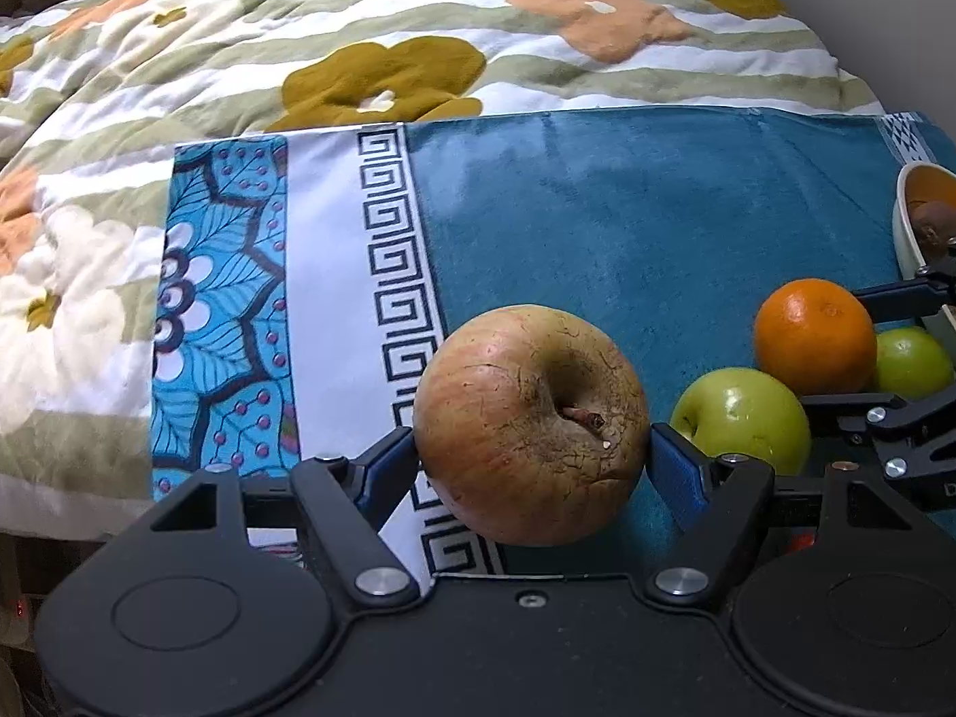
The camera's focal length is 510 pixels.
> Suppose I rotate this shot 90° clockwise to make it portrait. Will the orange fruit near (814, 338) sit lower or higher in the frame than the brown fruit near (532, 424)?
lower
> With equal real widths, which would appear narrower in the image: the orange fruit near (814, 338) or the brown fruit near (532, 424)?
the orange fruit
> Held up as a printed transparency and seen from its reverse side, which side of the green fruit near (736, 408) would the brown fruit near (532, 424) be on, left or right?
right
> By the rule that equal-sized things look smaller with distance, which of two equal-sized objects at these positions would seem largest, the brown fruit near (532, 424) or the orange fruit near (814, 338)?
the brown fruit
